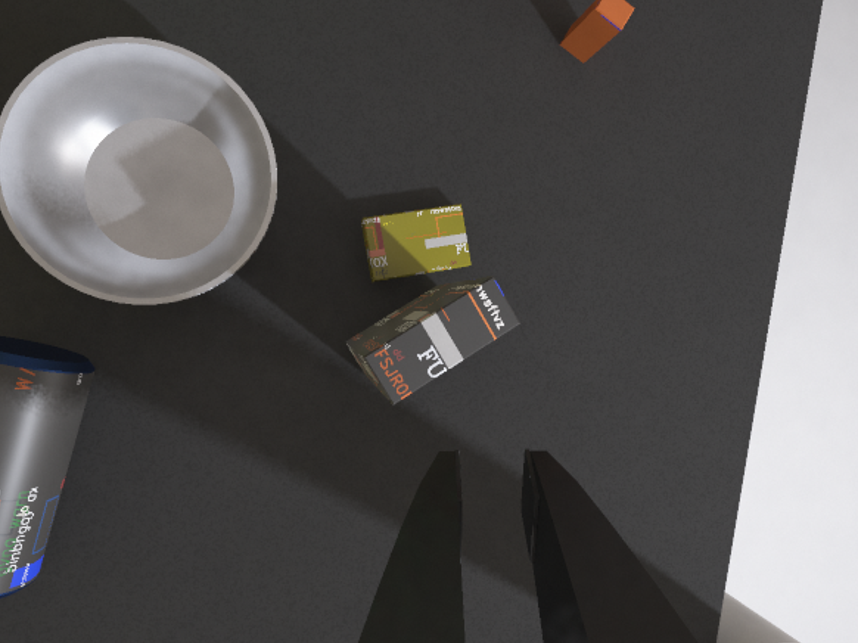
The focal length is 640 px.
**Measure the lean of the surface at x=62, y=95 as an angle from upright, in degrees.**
Roughly 21°

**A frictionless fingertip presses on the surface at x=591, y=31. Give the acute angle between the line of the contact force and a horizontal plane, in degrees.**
Roughly 0°

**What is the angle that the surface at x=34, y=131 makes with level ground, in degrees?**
Roughly 69°

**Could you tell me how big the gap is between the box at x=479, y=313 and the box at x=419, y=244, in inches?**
Roughly 0.3 inches

